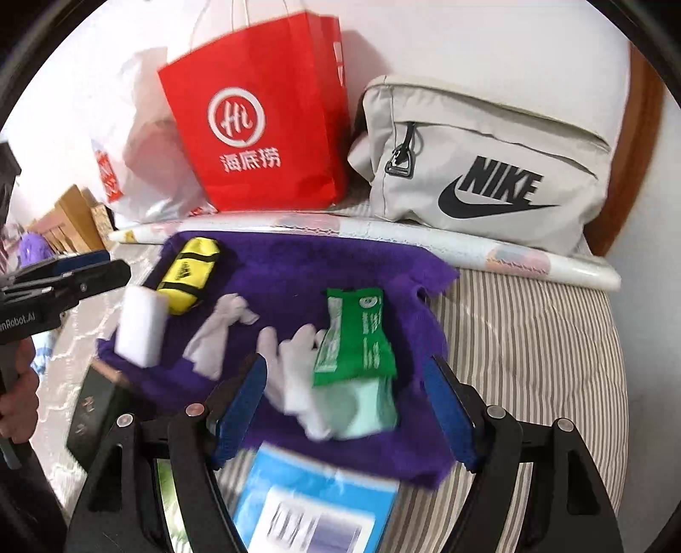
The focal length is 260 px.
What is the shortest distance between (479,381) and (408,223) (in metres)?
0.190

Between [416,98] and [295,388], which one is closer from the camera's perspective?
[295,388]

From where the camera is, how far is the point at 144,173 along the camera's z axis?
28.9 cm

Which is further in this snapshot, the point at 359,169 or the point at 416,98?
the point at 359,169

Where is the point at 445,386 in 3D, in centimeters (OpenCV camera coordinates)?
(3.7, 3.6, 8.9)

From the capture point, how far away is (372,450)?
157mm

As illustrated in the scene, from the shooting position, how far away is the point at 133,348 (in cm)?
20.1

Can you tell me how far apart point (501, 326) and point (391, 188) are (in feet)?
0.626

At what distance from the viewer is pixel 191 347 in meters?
0.223

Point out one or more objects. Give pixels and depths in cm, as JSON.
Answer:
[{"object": "white glove", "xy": [294, 362], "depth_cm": 17.8}]

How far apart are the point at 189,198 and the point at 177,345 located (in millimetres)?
265

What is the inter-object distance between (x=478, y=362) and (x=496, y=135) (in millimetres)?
231

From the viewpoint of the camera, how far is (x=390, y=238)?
267 millimetres

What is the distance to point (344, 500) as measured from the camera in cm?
11.3

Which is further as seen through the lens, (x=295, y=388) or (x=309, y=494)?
(x=295, y=388)

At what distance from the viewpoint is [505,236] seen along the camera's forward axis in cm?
25.1

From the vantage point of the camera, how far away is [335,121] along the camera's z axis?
276mm

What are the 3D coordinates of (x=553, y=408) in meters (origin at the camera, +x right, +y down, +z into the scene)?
(0.199, 0.114, 0.172)
